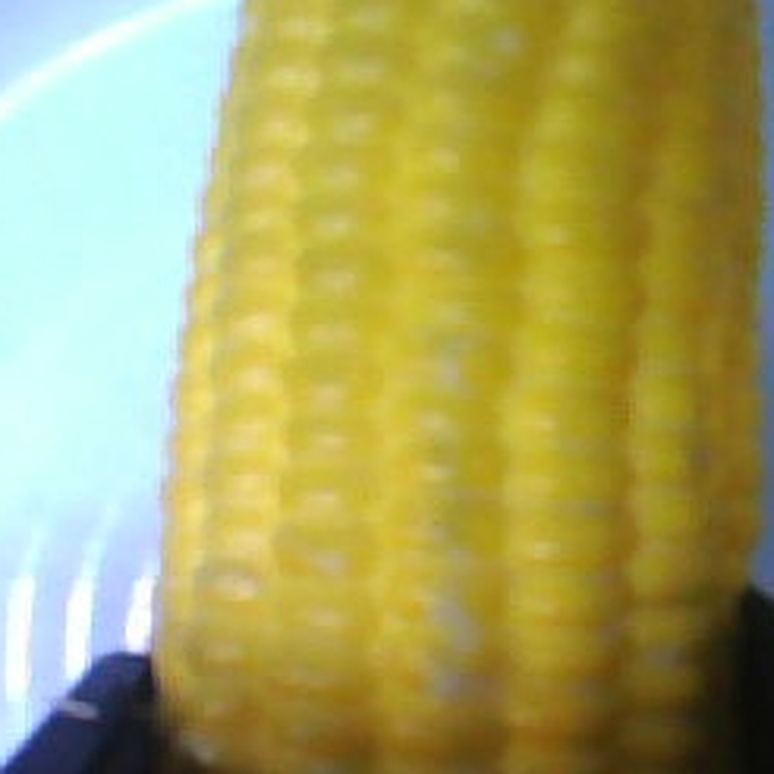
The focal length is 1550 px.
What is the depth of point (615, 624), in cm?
9.6
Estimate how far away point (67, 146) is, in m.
0.176
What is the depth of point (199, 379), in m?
0.103
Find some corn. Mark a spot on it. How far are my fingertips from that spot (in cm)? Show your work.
Where the fingertips would meet: at (463, 763), depth ~ 11.7 cm
Corn: at (467, 476), depth ~ 9.4 cm
Ahead = object depth - fingertip depth = 9.4 - 11.7 = -2.3 cm
Right of the fingertips ~ 0.0 cm
Down from the fingertips ~ -2.3 cm
Straight-line distance = sqrt(ahead**2 + right**2 + down**2) = sqrt((-2.3)**2 + 0.0**2 + (-2.3)**2) = 3.3 cm
